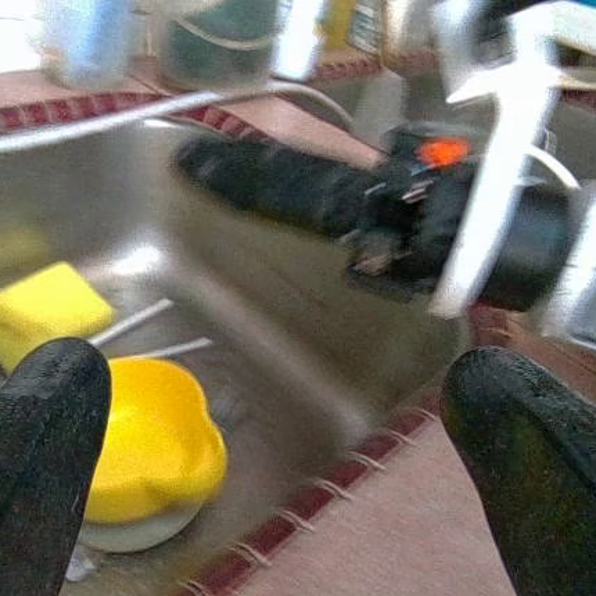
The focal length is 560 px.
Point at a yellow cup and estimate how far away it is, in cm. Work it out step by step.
Pixel: (143, 442)
Endpoints: (151, 516), (176, 364)
Size in the image = sqrt((176 - 151)**2 + (516 - 364)**2) = 154 px
Real size ~ 9.2 cm
Distance = focal length * real size / size in the image = 560 * 9.2 / 154 = 33.5 cm
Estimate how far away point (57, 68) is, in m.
0.410
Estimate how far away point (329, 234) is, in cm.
19.9
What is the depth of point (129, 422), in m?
0.344
